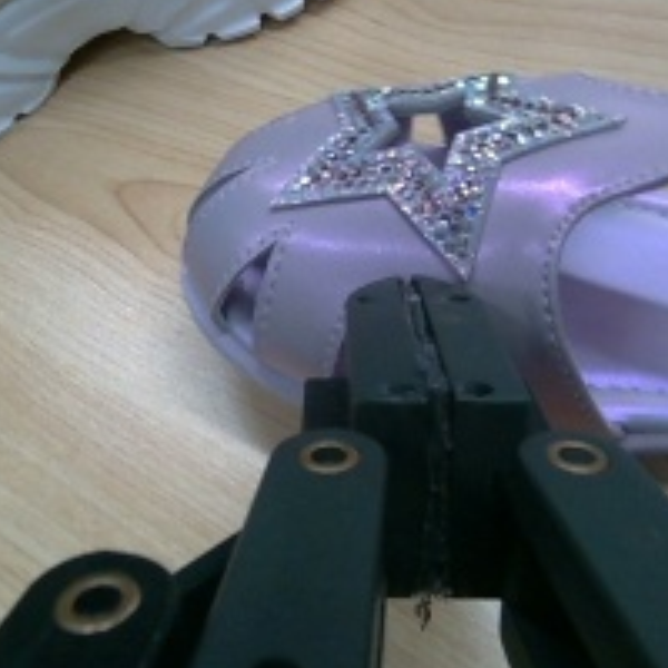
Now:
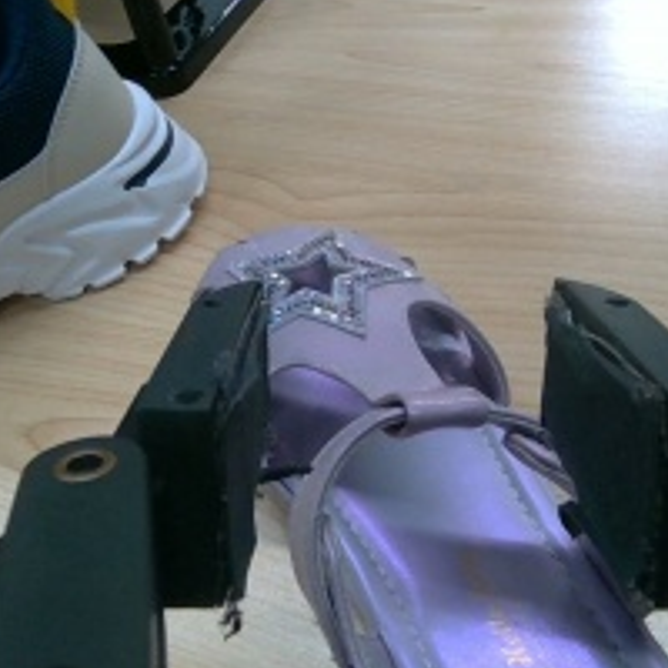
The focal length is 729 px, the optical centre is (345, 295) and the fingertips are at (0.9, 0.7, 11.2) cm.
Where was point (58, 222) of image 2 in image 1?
out of view
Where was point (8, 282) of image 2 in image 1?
[119, 8]
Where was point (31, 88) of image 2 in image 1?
out of view
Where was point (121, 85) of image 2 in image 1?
out of view
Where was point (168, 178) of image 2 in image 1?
out of view
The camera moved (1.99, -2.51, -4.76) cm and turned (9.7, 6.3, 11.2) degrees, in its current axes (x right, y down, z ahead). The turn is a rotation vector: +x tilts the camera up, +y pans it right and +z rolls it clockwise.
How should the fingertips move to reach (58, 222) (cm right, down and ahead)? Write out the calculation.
In image 1: out of view, so can't triangulate
Depth ~ 24.3 cm
Right of the camera = (x - centre x) * depth / focal length = (58 - 345) * 24.3 / 729 = -9.6 cm
Down from the camera = (y - centre y) * depth / focal length = (222 - 295) * 24.3 / 729 = -2.4 cm
Offset = (right, down, depth) - fingertips = (-9.6, -2.4, 24.3) - (0.9, 0.7, 11.2) = (-10.5, -3.1, 13.1) cm
Between the fingers? no
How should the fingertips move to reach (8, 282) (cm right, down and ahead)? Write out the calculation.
In image 1: (119, 8)
Lens distortion: small
Corrected for the turn = (119, 8) rotated by (-9.7, -6.3, -11.2) degrees = (0, 189)
Disparity in y = 189 - 282 = -93 px
Pixels from centre = 189 - 295 = -106 px
Depth = (focal length * move down - pixels from centre * move ahead) / disparity = (729 * (-2.51) - (-106) * (-4.76)) / (-93) = (-1829.79 - 504.56) / (-93) = -2334.35 / (-93) = 25.1 cm
Right of the camera = (x - centre x) * depth / focal length = (8 - 345) * 25.1 / 729 = -11.6 cm
Down from the camera = (y - centre y) * depth / focal length = (282 - 295) * 25.1 / 729 = -0.4 cm
Offset = (right, down, depth) - fingertips = (-11.6, -0.4, 25.1) - (0.9, 0.7, 11.2) = (-12.5, -1.1, 13.9) cm
Between the fingers? no
